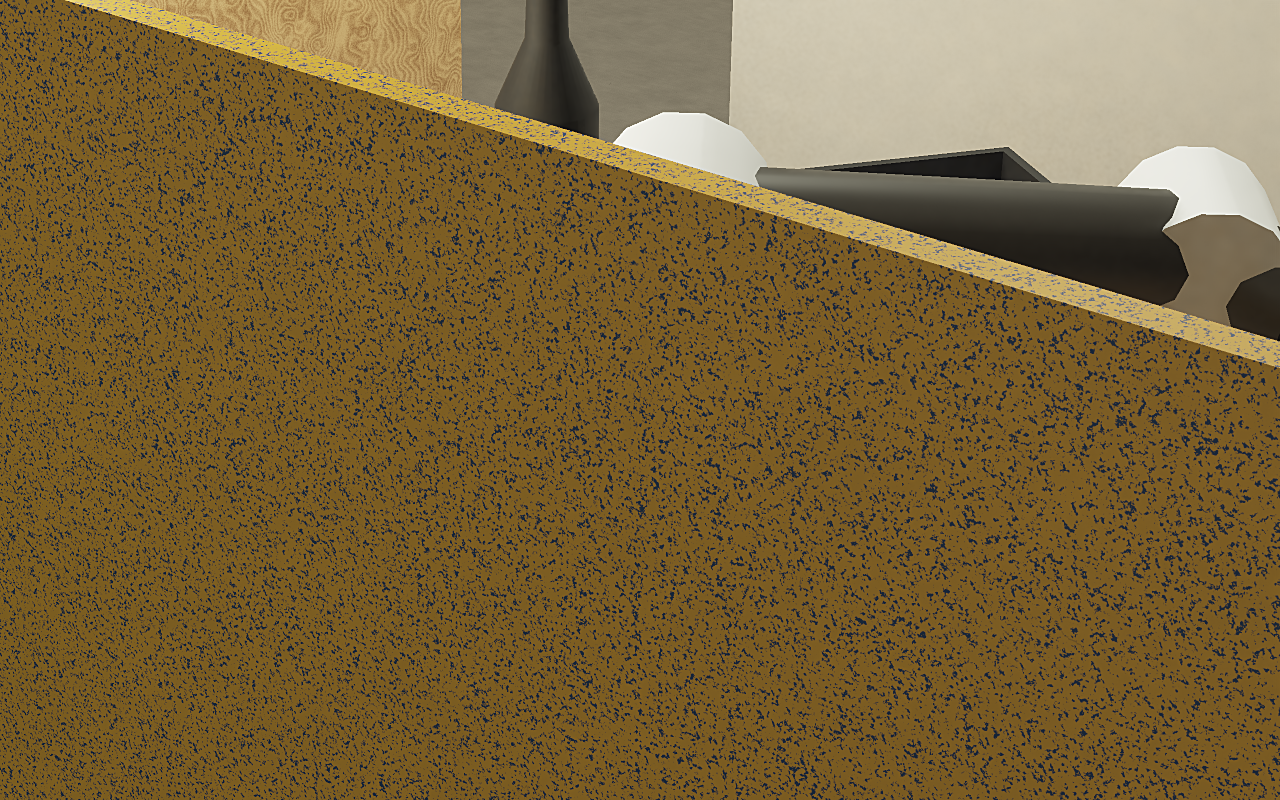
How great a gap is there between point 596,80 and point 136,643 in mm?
3615

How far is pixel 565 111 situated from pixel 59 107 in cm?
64.7

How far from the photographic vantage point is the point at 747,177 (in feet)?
4.236

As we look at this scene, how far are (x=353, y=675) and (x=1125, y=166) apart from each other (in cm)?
105.1

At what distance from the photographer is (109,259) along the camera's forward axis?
1.316 m

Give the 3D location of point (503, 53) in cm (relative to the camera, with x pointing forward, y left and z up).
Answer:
(508.1, 26.0, 66.1)

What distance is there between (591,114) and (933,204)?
603 millimetres

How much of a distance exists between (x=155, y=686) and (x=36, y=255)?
24.1 cm

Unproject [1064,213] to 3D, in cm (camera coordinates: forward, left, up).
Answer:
(139.3, -22.2, 9.8)

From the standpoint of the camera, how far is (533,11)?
6.192 ft

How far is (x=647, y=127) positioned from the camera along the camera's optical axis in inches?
52.04

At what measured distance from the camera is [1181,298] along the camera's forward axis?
1.443 meters

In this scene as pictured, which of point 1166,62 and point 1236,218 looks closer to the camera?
point 1236,218

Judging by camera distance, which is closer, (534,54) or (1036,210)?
(1036,210)

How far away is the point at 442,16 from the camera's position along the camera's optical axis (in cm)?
225.6

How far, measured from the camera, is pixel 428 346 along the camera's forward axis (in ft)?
3.920

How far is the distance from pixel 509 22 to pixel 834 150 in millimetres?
2989

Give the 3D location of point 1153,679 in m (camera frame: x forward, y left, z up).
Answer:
(1.009, -0.194, -0.106)

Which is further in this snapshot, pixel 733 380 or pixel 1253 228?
pixel 1253 228

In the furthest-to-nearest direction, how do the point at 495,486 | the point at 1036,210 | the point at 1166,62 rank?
the point at 1166,62 → the point at 1036,210 → the point at 495,486

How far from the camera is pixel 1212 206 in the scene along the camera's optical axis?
1.430 metres

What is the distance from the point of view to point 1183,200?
1445 millimetres

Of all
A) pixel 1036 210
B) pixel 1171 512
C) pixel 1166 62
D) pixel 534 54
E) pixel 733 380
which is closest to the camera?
pixel 1171 512
